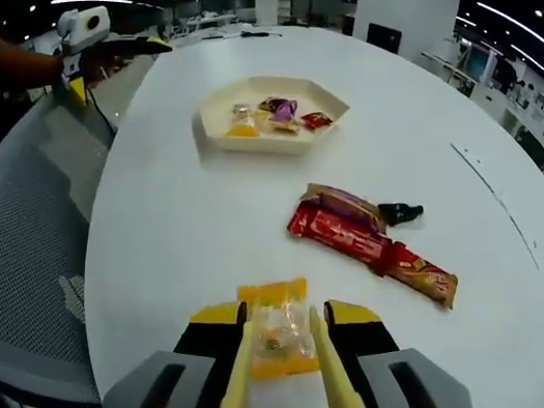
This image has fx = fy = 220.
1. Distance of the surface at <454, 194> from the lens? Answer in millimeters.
221
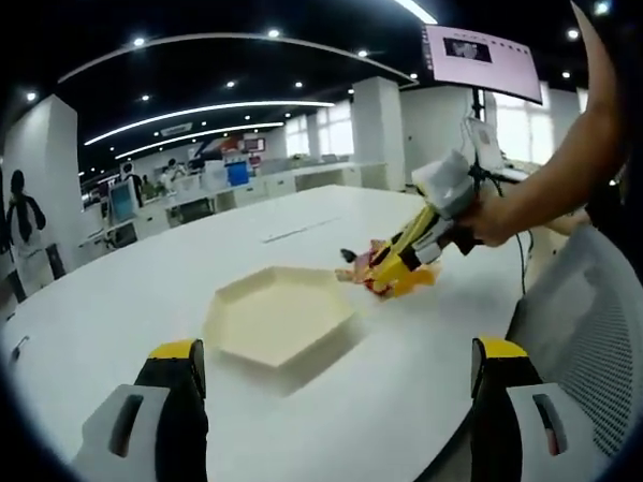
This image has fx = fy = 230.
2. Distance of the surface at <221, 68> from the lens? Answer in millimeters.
2884
